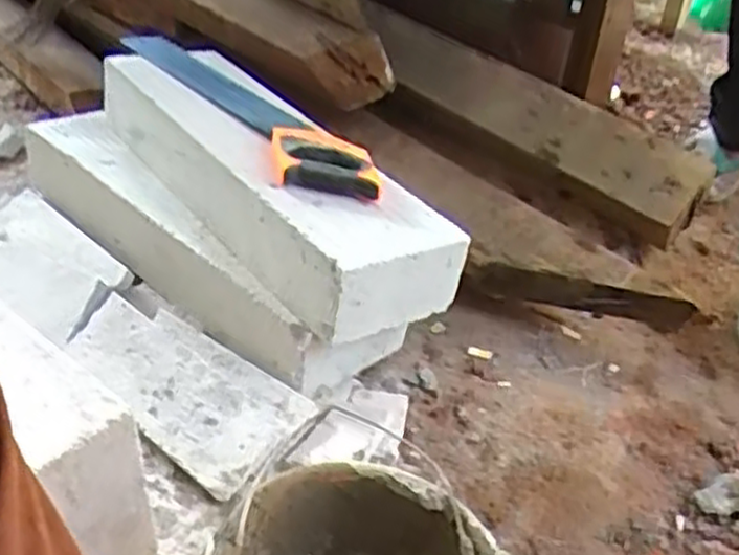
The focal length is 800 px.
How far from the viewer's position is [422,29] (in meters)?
1.145

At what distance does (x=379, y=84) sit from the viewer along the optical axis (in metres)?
1.077

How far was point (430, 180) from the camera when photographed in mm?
1118

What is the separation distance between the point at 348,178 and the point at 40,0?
786mm

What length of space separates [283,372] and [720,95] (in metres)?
0.868

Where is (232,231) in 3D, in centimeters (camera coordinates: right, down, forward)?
(-15.9, -5.3, 93.0)

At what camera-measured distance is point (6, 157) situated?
50.32 inches

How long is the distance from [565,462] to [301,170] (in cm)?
44.0

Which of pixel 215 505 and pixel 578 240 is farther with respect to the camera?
pixel 578 240

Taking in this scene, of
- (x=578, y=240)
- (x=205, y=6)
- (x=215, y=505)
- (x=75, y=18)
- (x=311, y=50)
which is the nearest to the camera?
(x=215, y=505)

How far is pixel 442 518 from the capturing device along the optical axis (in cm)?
64.9

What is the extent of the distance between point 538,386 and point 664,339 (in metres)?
0.214

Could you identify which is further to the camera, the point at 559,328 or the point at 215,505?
the point at 559,328

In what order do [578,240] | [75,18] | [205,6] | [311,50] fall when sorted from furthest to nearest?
[75,18] > [205,6] > [311,50] > [578,240]

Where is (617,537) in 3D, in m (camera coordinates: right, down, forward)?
(0.252, 0.264, 0.813)

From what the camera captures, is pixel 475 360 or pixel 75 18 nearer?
pixel 475 360

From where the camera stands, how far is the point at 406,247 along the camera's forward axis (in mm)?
823

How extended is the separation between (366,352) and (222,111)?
0.353m

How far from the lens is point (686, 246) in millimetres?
1184

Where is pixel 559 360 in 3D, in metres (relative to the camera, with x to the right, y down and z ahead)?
(0.243, 0.106, 1.019)

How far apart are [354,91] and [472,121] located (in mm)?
182

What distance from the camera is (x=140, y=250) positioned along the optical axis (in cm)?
101.4

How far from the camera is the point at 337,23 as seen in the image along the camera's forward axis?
3.455 ft
